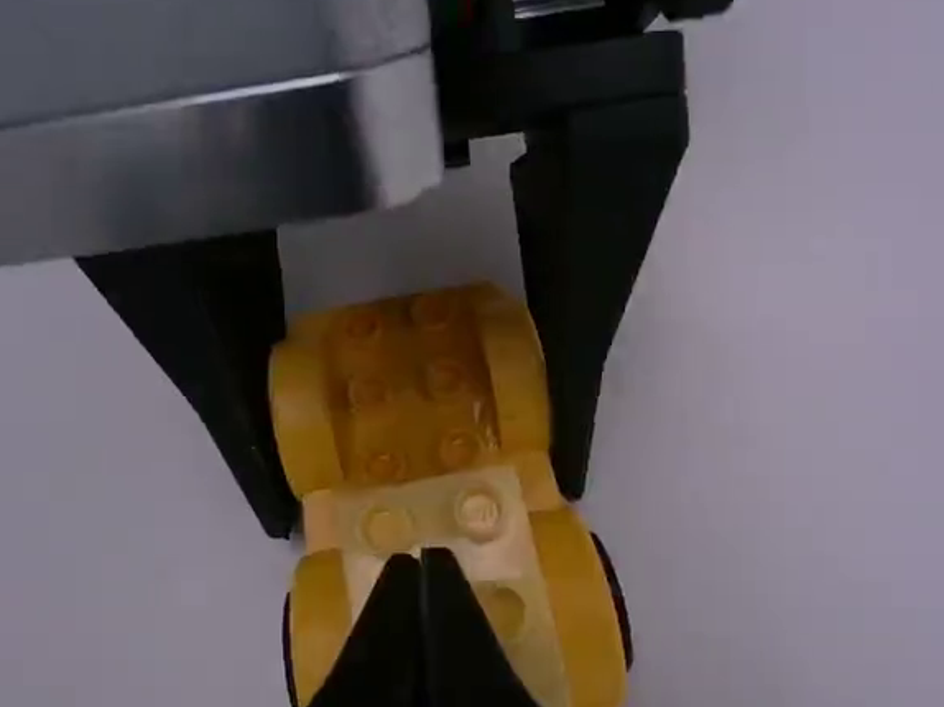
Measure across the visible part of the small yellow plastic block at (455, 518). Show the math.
Actual size ≈ 5.0 cm
Opposite edges: (305, 532), (569, 509)
Size in the image = √((569 − 305)² + (532 − 509)²) = 265 px
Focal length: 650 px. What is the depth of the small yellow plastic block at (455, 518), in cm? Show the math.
Depth = focal length × actual size / size in the image = 650 × 5.0 / 265 = 12.3 cm
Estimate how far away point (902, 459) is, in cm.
14.6
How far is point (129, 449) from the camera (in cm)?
16.2
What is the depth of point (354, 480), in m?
0.125
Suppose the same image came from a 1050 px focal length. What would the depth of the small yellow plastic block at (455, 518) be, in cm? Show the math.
Depth = focal length × actual size / size in the image = 1050 × 5.0 / 265 = 19.8 cm
